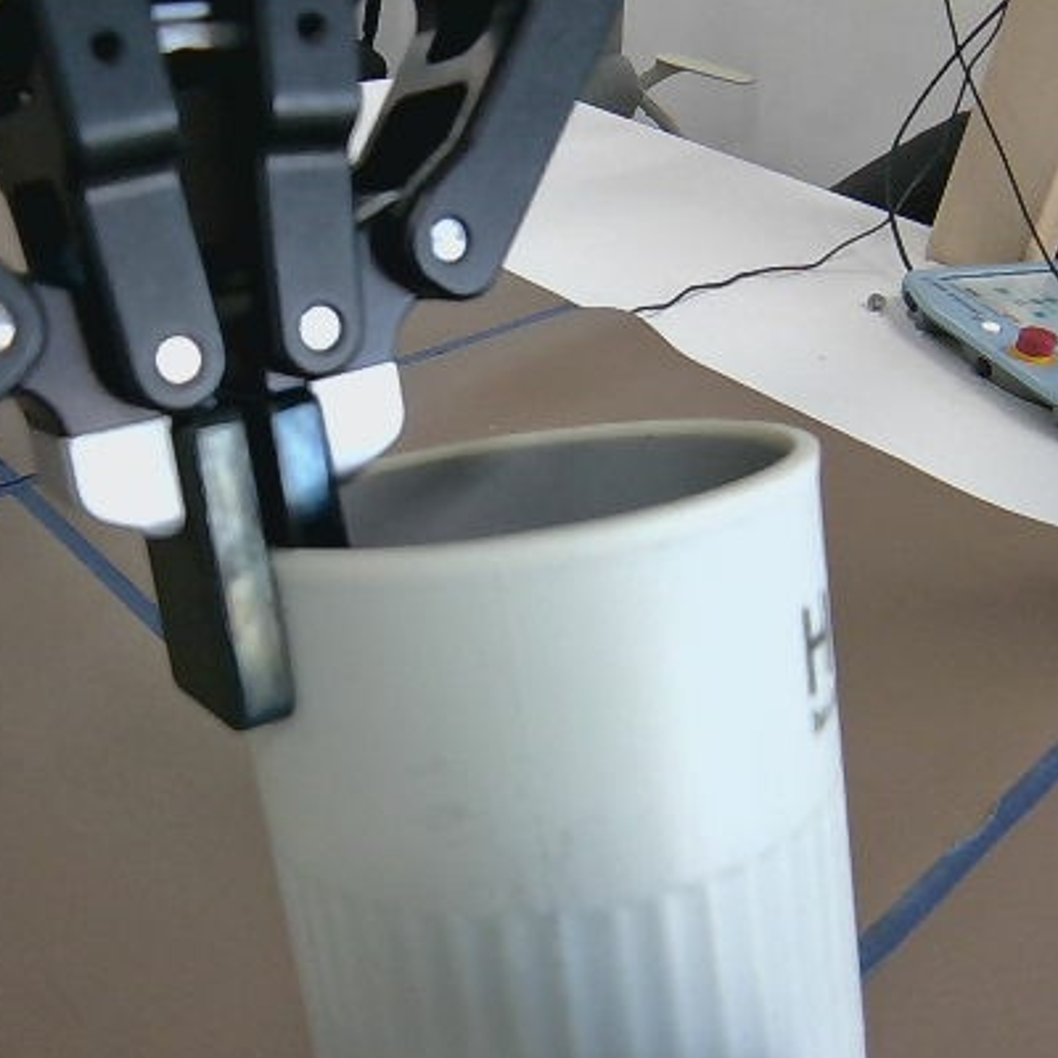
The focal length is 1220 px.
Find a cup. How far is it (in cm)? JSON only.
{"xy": [551, 776], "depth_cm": 12.9}
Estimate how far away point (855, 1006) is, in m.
0.154
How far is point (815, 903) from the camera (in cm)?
14.3
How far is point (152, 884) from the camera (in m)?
0.399
